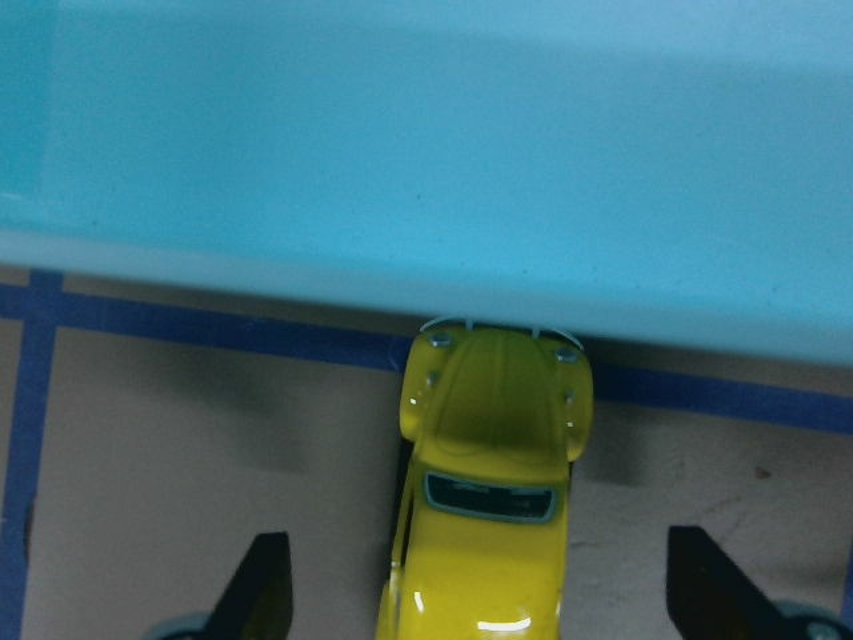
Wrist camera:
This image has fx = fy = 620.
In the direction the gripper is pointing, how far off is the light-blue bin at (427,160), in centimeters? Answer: 1.8 centimeters
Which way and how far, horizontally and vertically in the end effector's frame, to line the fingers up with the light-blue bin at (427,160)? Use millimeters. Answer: 13 millimeters left, 101 millimeters up
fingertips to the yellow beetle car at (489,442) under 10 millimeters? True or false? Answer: false
